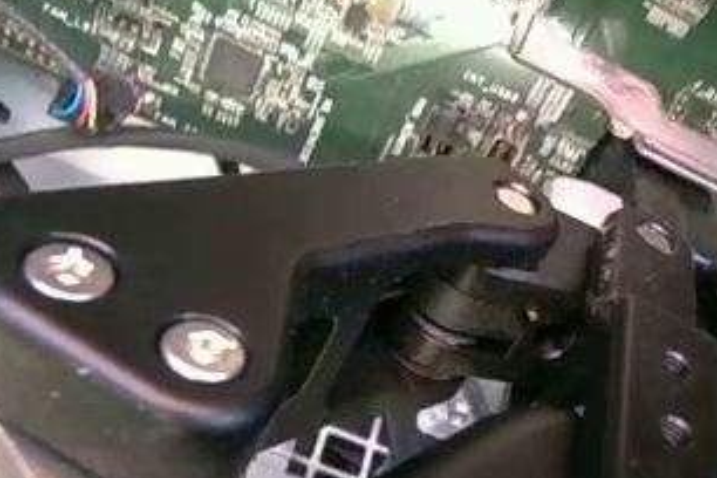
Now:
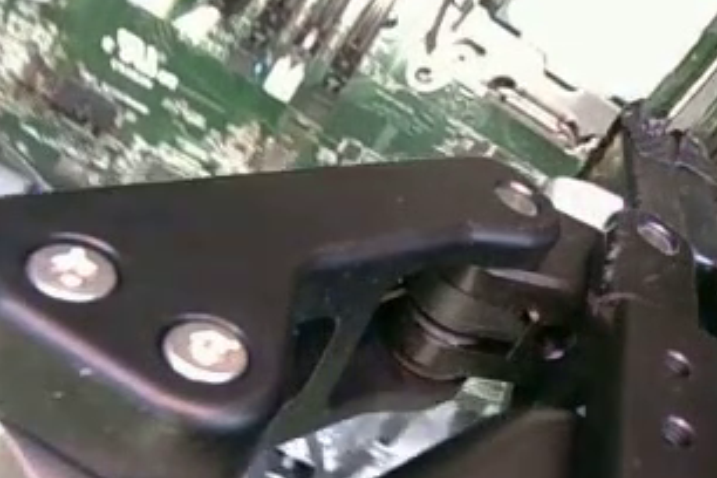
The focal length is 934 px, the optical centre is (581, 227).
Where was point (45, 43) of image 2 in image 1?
out of view
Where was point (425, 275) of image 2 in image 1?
on the gripper
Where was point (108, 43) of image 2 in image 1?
out of view
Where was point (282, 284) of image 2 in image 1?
on the gripper
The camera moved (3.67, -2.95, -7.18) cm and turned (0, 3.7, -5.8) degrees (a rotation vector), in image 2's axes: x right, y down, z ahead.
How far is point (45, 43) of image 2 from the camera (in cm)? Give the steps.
In image 1: out of view, so can't triangulate
Depth: about 24.3 cm
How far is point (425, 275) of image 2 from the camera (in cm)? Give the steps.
In image 1: it moves with the camera, so can't triangulate
Depth: about 10.5 cm
